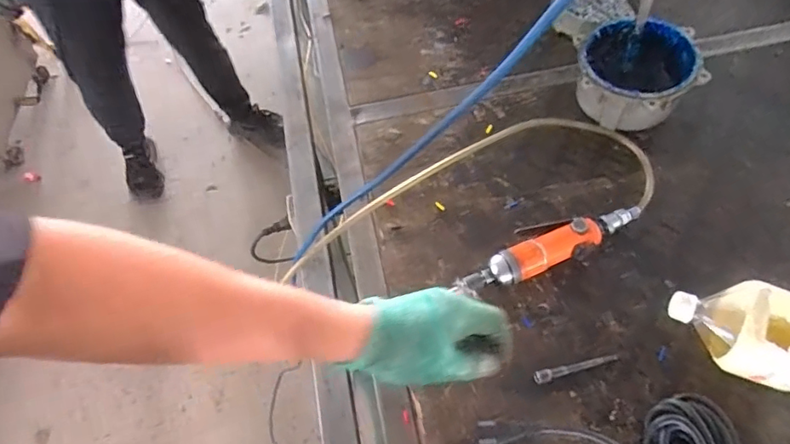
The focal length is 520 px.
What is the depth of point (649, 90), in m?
0.67
